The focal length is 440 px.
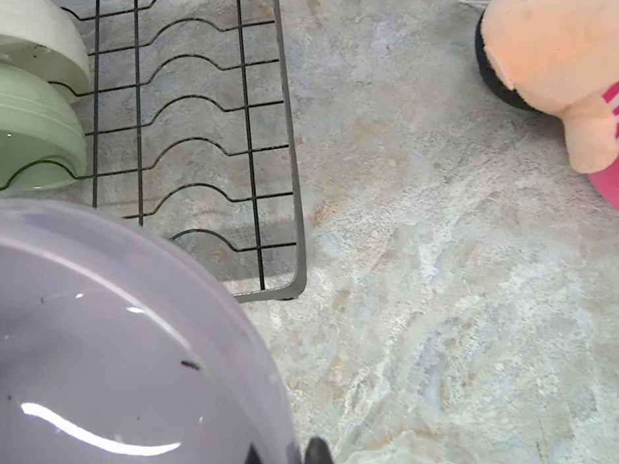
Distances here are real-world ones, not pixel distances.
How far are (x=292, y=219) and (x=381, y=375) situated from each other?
0.13 metres

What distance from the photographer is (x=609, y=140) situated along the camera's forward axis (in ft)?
0.93

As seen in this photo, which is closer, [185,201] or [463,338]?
[463,338]

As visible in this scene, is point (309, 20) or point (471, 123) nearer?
point (471, 123)

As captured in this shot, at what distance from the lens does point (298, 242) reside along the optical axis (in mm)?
322

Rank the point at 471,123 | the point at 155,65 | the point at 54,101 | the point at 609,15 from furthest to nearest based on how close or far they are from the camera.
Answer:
the point at 155,65, the point at 471,123, the point at 54,101, the point at 609,15

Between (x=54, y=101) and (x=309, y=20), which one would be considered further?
(x=309, y=20)

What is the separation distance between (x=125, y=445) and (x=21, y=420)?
0.03 metres

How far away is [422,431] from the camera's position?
0.31 m

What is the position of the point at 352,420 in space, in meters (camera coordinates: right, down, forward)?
(0.029, 0.123, 0.319)

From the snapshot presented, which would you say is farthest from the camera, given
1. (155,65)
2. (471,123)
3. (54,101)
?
(155,65)

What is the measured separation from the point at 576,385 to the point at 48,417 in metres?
0.32

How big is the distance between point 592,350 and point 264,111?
295 mm

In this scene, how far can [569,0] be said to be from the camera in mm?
278

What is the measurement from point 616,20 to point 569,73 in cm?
3.7

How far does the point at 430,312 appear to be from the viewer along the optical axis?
0.33 m

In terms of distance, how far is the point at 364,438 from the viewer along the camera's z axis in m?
0.32

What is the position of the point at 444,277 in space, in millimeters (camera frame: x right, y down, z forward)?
(99, 30, 334)

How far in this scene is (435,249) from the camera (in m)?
0.34

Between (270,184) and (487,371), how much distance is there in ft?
0.67

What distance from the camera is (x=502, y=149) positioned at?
1.150ft

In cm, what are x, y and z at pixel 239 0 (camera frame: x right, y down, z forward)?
(-6.5, -19.8, 39.5)

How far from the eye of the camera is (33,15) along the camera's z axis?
0.996 feet
